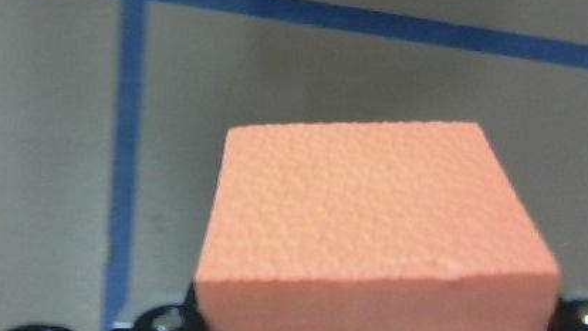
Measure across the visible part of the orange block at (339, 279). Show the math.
Physical size ≈ 5.9 cm
Edges: (196, 279), (557, 279)
Size in pixels = 557 - 196 = 361 px
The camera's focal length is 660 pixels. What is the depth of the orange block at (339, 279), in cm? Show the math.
Depth = focal length · physical size / size in pixels = 660 · 5.9 / 361 = 10.8 cm
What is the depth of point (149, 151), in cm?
26.6
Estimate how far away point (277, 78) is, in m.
0.26
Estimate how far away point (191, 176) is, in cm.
27.0
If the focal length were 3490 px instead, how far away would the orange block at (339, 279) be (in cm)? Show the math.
Depth = focal length · physical size / size in pixels = 3490 · 5.9 / 361 = 57.0 cm
